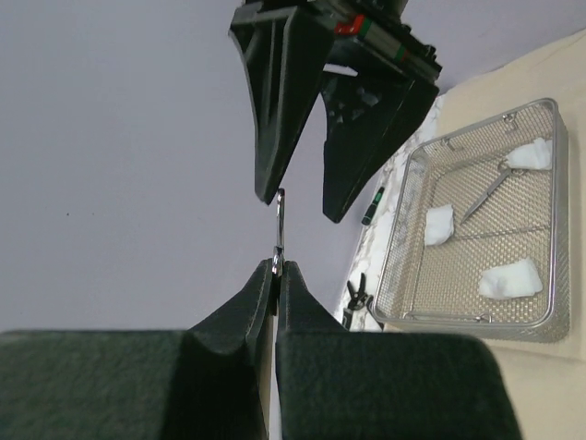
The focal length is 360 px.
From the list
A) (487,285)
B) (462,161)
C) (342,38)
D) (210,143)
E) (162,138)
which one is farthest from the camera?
(462,161)

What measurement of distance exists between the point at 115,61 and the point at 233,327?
1.894ft

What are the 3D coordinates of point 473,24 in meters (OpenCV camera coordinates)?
(0.356, -0.384, 0.706)

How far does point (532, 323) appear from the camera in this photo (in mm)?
379

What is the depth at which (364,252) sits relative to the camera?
0.749m

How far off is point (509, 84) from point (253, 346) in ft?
2.622

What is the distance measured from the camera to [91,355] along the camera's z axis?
0.107 ft

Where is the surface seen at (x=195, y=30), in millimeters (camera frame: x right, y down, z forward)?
(-167, -324, 619)

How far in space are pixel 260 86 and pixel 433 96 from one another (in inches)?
3.42

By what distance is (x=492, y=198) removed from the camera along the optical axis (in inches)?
22.83

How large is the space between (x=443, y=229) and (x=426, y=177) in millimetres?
142

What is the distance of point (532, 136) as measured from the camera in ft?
1.840

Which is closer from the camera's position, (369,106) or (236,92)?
(369,106)

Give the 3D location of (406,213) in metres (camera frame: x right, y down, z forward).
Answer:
(0.223, -0.013, 0.709)

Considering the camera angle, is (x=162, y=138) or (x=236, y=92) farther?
(x=236, y=92)

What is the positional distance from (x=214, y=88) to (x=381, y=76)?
509mm

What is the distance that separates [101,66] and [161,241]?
0.268 m

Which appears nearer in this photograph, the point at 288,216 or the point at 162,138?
the point at 162,138

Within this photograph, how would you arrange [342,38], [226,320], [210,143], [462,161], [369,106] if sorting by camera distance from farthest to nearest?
[462,161] → [210,143] → [369,106] → [342,38] → [226,320]

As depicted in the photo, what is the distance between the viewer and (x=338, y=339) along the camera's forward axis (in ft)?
0.110

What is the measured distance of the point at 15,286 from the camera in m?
0.440

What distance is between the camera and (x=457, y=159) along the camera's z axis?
26.32 inches

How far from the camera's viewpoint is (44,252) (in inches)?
18.19
